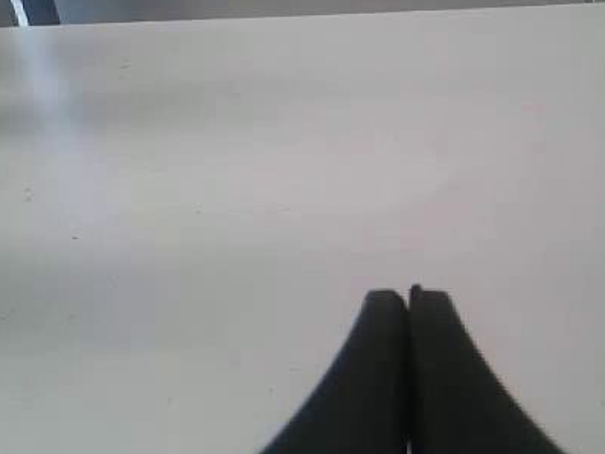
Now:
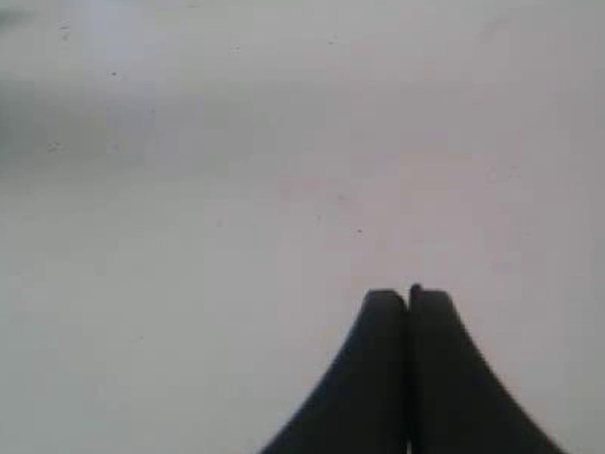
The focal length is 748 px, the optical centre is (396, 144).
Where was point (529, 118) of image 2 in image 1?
[476, 283]
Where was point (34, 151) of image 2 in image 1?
out of view
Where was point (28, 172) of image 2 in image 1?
out of view
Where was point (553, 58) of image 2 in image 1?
[499, 224]
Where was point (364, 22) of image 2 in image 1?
[322, 186]
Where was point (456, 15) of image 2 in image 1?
[409, 181]
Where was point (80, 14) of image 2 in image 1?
[46, 176]
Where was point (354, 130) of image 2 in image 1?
[308, 295]
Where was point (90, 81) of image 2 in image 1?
[51, 244]
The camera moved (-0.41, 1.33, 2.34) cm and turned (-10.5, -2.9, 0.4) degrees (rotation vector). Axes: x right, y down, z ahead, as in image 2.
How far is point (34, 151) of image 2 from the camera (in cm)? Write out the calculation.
Match in image 1: out of view, so can't triangulate
Estimated depth ≈ 37.9 cm
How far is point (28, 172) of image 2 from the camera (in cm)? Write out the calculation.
Match in image 1: out of view, so can't triangulate
Estimated depth ≈ 36.5 cm
